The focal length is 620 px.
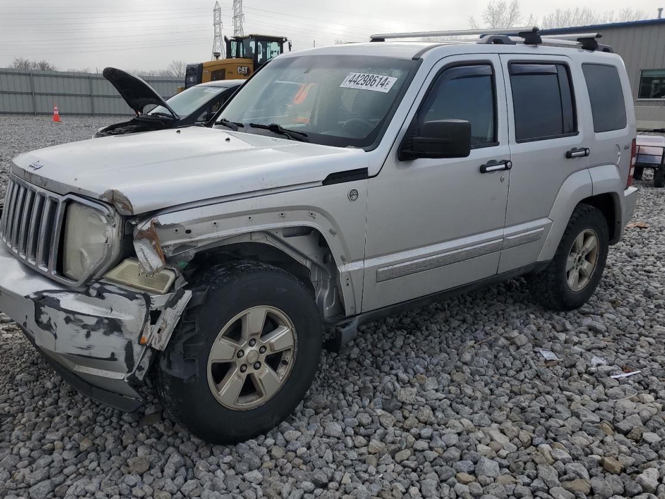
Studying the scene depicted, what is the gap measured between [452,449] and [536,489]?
0.44 metres

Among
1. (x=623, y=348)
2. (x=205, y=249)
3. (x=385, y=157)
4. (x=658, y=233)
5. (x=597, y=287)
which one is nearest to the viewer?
(x=205, y=249)

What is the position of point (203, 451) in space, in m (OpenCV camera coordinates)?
(-0.64, 1.00, 3.05)

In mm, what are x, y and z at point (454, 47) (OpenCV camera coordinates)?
(766, -1272, 3907)

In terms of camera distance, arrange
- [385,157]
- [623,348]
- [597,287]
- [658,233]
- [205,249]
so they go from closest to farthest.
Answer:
1. [205,249]
2. [385,157]
3. [623,348]
4. [597,287]
5. [658,233]

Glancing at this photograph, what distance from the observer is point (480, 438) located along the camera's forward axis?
3287 millimetres

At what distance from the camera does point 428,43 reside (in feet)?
13.5

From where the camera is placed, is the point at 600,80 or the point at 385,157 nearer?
the point at 385,157

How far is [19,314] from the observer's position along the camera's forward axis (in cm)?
282

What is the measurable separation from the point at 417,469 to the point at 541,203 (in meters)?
2.27

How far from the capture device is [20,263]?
3126mm

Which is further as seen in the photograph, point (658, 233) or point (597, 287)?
point (658, 233)

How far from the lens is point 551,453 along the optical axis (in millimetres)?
3148

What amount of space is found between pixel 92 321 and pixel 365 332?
7.66 feet

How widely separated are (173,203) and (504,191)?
2.33 m

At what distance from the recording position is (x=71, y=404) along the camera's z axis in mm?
3447

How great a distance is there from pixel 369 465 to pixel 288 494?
1.45ft

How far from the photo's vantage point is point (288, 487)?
2834mm

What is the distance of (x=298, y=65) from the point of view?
14.3 feet

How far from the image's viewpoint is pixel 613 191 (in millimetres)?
5011

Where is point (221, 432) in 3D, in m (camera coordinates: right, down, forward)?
(-0.53, 0.88, 2.97)

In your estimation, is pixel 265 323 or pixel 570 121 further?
pixel 570 121

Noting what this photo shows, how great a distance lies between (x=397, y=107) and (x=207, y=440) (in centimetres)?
207
